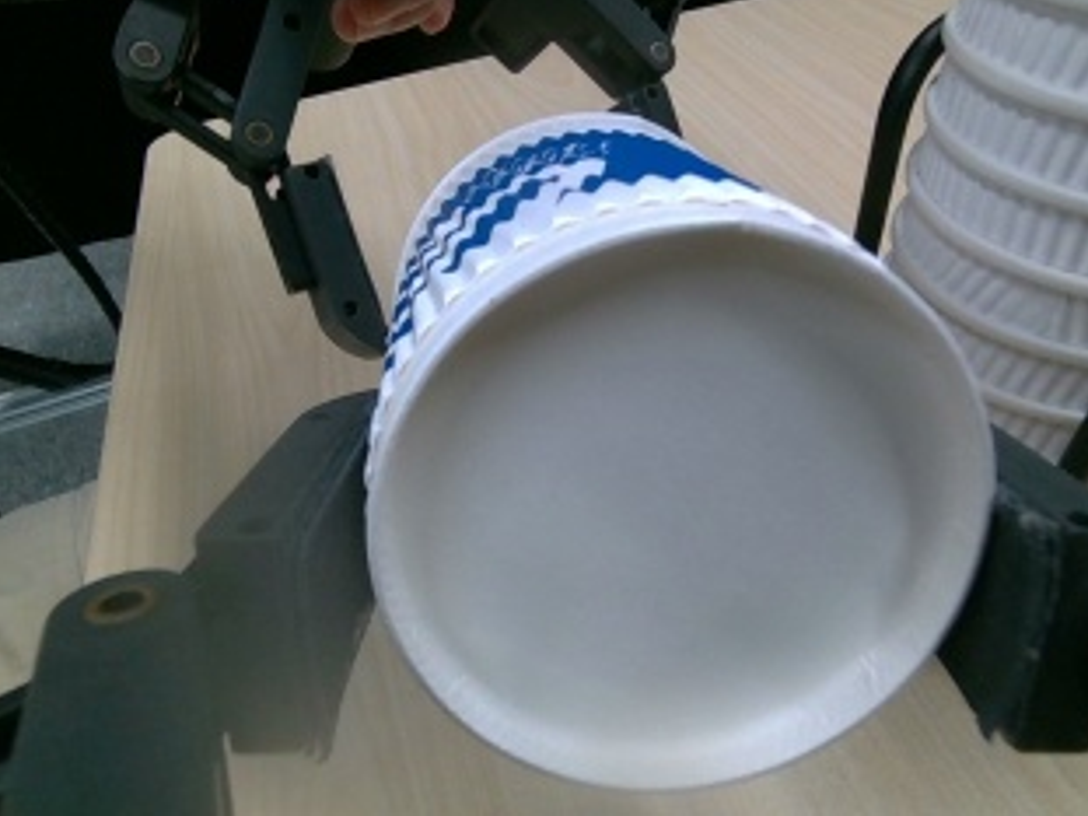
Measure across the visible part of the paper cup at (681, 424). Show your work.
Actual size ≈ 5.8 cm
Endpoints: (497, 743), (804, 212)
Apparent size = sqrt((804 - 497)^2 + (743 - 212)^2) = 613 px
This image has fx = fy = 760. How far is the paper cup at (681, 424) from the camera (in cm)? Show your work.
Depth = focal length * actual size / apparent size = 760 * 5.8 / 613 = 7.2 cm
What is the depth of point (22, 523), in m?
0.32
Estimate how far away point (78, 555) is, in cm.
30.9
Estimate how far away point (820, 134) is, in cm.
38.9
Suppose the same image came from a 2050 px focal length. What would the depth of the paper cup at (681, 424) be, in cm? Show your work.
Depth = focal length * actual size / apparent size = 2050 * 5.8 / 613 = 19.4 cm
